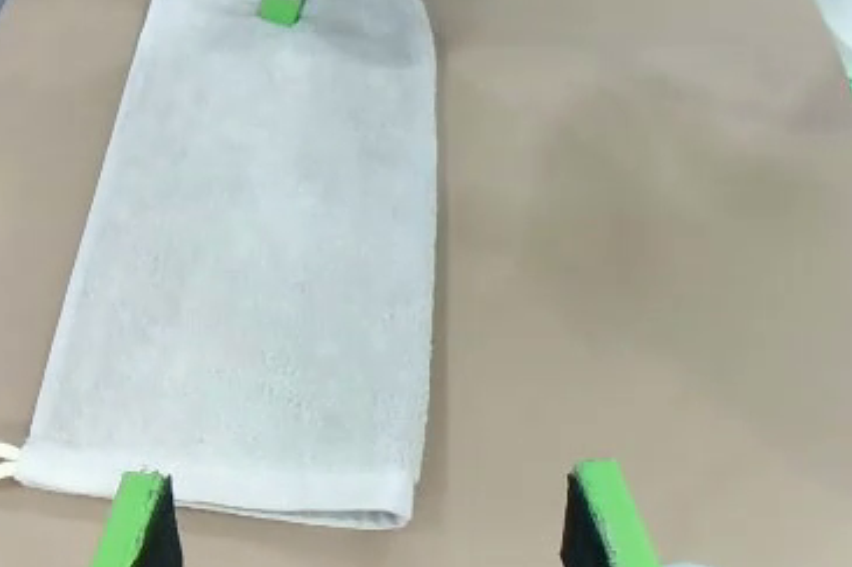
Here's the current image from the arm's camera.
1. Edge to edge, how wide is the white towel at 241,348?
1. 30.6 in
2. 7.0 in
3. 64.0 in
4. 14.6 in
2. 7.0 in
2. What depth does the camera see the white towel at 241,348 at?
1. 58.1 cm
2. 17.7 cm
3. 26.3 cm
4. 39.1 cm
4. 39.1 cm
